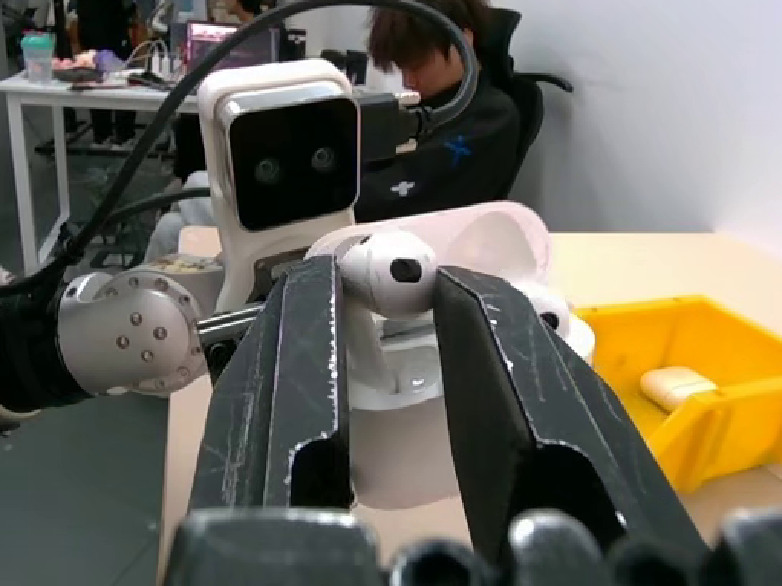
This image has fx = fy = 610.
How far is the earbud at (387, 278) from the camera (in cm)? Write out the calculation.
True size: about 1.5 cm
Edges: (387, 231), (387, 317)
Size in pixels = 317 - 231 = 86 px
Depth = focal length * true size / size in pixels = 610 * 1.5 / 86 = 10.6 cm
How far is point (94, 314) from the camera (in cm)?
25.6
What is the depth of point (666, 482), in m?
0.059
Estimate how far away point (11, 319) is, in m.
0.265
